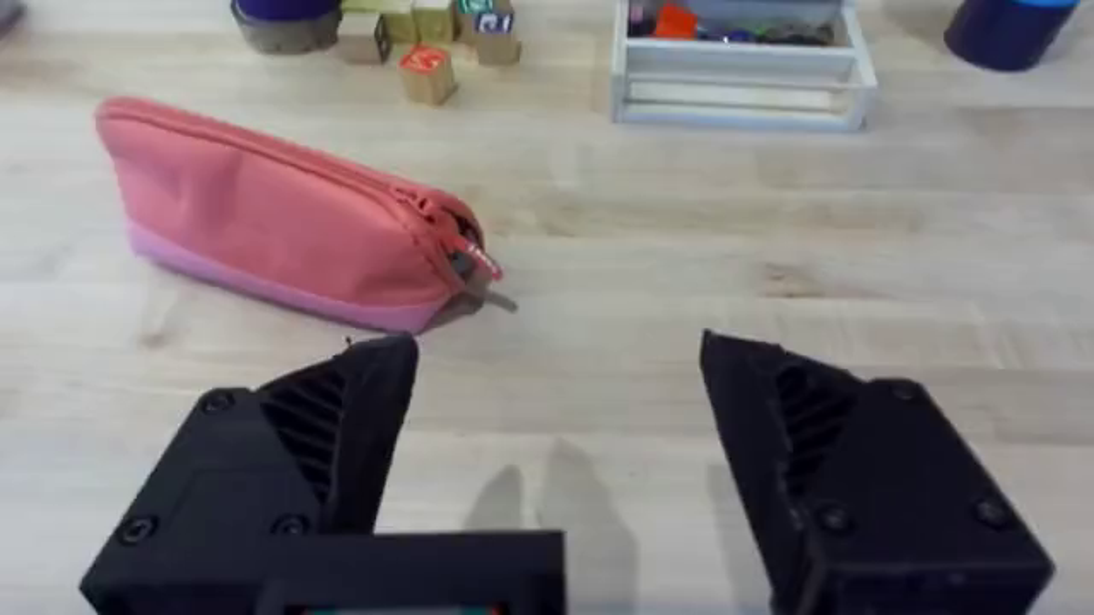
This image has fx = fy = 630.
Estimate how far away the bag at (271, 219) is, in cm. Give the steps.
True size ≈ 22.1 cm
Edge pixels: (115, 170), (485, 287)
Size in the image = √((485 − 115)² + (287 − 170)²) = 388 px
Distance = focal length × true size / size in the image = 630 × 22.1 / 388 = 35.9 cm
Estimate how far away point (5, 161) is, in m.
0.45
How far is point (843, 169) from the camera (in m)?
0.44
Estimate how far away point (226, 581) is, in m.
0.10
